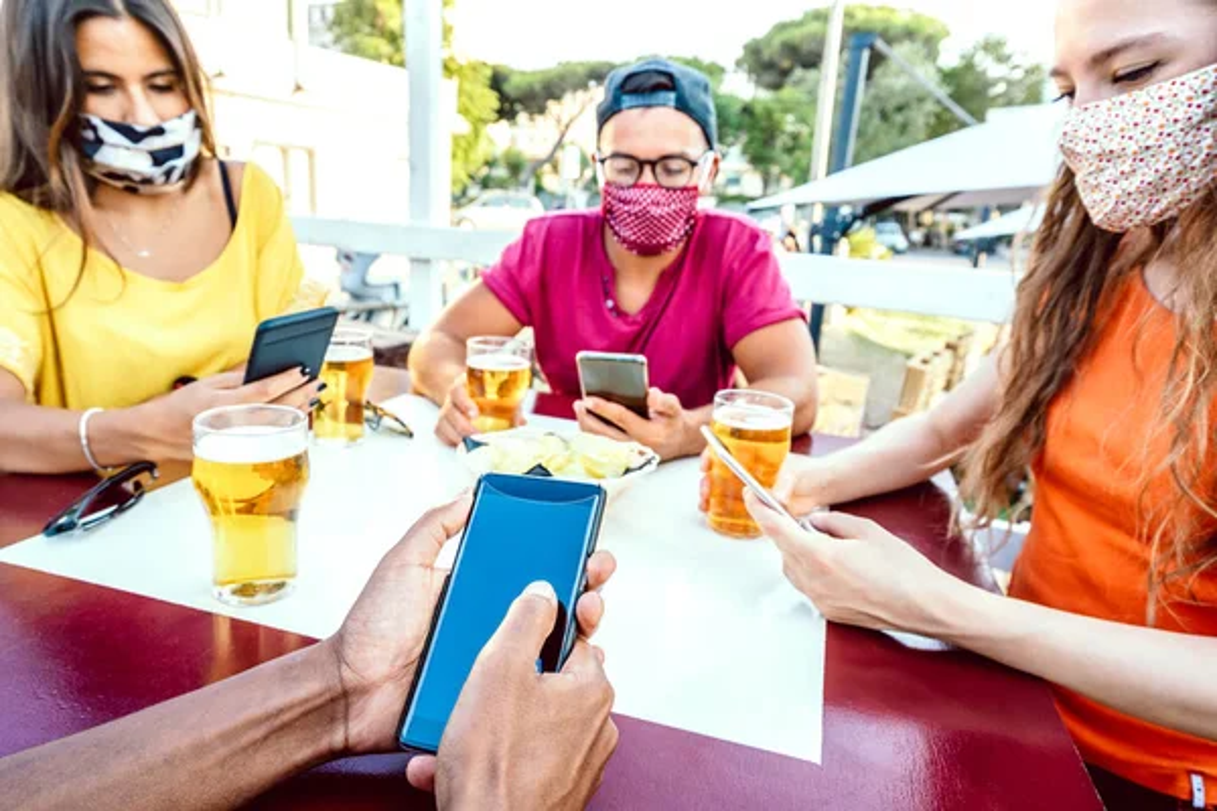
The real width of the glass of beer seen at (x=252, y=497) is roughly seventy-four millimetres.
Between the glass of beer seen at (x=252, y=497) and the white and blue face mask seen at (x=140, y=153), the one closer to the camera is the glass of beer.
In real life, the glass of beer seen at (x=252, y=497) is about one hundred forty-eight millimetres long.
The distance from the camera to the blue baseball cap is one thousand two hundred ten millimetres.
